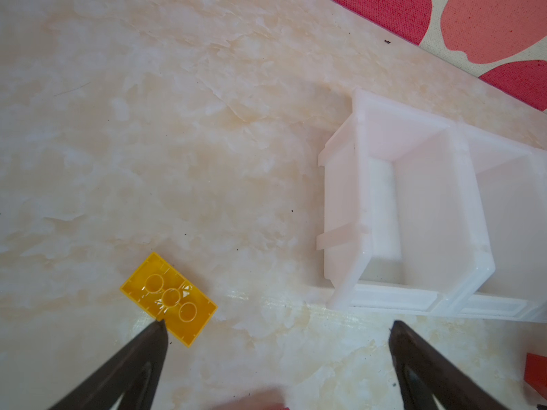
If arms enter from the left and right edges of the photo and the nearer arm always does the grasp, should the left arm take the red lego near column 545, row 376?
no
With equal real widths, which would appear narrower in the image: the red lego near column 545, row 376 or the yellow lego near column 171, row 299?
the red lego
Suppose I mirror this picture across its vertical axis. Would the red lego near column 545, row 376 then appear on the right or left?
left
Pushing a blind up over this picture from the bottom, which disappears first: the red lego near column 545, row 376 or the yellow lego near column 171, row 299?
the red lego
